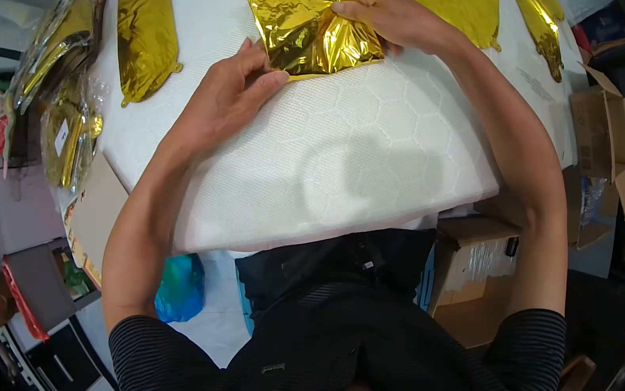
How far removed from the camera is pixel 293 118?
270mm

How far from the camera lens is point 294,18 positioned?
21.7 centimetres

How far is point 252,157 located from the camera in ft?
0.90

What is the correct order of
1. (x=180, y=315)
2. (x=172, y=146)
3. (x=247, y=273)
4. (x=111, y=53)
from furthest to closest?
(x=180, y=315) → (x=247, y=273) → (x=111, y=53) → (x=172, y=146)

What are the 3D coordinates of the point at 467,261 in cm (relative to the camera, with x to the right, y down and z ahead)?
(59.0, 24.7, 76.2)

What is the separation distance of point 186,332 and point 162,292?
1.638 feet

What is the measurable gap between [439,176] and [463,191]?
44 mm

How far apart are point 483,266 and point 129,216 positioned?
1.06 m

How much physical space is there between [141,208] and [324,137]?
0.21 metres

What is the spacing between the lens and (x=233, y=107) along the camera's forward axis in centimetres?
21.0

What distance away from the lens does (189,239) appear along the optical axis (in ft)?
0.96

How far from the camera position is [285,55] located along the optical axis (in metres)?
0.23

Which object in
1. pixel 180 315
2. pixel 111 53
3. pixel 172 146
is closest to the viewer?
pixel 172 146

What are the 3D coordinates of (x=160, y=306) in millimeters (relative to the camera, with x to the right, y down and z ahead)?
(-533, 396, 673)

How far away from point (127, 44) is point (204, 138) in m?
0.29

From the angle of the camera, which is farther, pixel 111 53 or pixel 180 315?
pixel 180 315

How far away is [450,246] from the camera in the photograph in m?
0.59

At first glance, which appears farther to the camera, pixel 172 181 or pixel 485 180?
pixel 485 180

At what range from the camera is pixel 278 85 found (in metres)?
0.24

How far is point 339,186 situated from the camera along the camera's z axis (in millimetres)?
276

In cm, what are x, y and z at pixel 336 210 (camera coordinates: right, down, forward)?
(2.7, 1.7, 28.0)

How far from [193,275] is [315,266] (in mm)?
714
